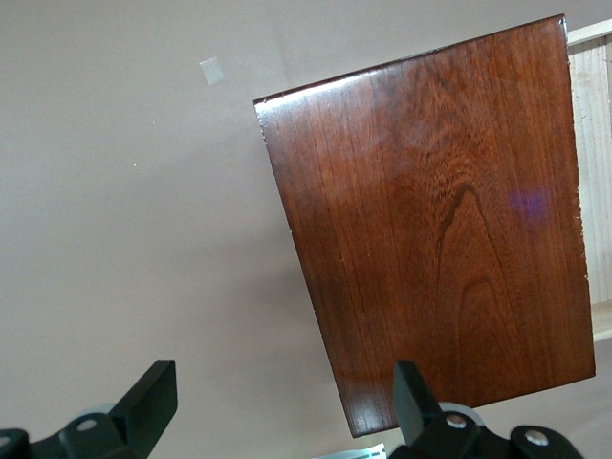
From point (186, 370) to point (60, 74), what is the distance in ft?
1.502

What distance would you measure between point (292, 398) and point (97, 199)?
1.398 ft

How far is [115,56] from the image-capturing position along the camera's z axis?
476 mm

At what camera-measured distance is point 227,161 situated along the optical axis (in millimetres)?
512

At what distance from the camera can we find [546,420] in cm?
62.7

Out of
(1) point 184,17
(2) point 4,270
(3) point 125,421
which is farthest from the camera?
(2) point 4,270

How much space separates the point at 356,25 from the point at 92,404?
696 millimetres

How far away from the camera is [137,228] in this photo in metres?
0.530

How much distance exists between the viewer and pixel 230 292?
0.557m

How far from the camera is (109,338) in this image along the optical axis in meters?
0.569

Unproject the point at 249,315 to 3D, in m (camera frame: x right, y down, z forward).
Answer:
(-0.092, 0.124, 0.567)

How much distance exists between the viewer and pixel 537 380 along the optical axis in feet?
1.218

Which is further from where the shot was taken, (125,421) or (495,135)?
(495,135)

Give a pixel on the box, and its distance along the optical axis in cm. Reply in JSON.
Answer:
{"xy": [441, 220], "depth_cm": 32.6}

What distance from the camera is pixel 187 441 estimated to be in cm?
61.7

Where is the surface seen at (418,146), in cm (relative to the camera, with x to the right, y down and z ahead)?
(9.2, -7.3, 31.0)

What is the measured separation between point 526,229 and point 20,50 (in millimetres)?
626

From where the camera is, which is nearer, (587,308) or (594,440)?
(587,308)
